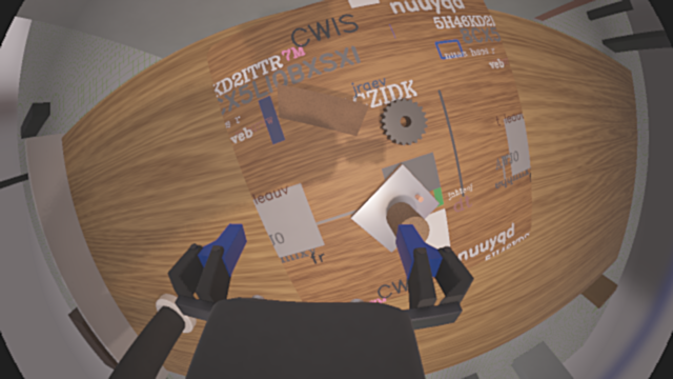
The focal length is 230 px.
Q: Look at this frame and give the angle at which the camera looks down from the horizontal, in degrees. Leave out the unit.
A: 76
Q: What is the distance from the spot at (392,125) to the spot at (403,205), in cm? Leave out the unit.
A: 9.3
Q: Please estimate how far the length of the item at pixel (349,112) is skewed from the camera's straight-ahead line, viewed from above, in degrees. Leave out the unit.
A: 72
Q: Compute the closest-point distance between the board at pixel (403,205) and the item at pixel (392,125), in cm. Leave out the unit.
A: 2.3
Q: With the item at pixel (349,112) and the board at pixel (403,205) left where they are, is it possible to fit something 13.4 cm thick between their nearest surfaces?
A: No
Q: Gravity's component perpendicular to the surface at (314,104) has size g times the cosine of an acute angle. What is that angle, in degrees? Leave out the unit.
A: 52
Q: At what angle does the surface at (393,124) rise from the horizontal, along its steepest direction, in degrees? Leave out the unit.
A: 0
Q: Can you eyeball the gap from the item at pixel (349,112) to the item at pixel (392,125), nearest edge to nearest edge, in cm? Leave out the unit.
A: 2.0
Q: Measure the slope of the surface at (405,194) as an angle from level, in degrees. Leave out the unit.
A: 0
